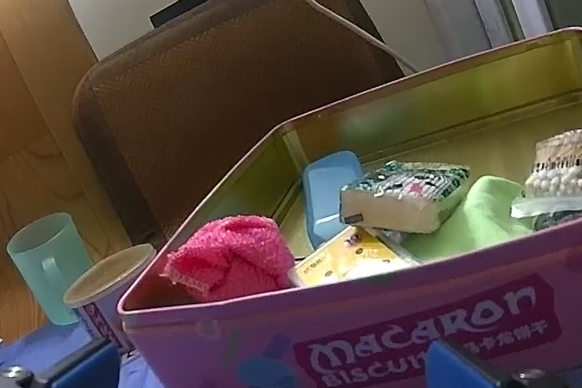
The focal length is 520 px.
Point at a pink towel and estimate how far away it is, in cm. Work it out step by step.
Pixel: (231, 256)
Endpoints: (161, 270), (287, 247)
Apparent size = √((287 − 161)² + (270 − 247)²) = 128 px
True size ≈ 7.1 cm
Distance = focal length × true size / apparent size = 520 × 7.1 / 128 = 28.8 cm
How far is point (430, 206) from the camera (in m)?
0.247
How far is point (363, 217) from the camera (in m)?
0.268
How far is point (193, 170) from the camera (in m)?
0.566
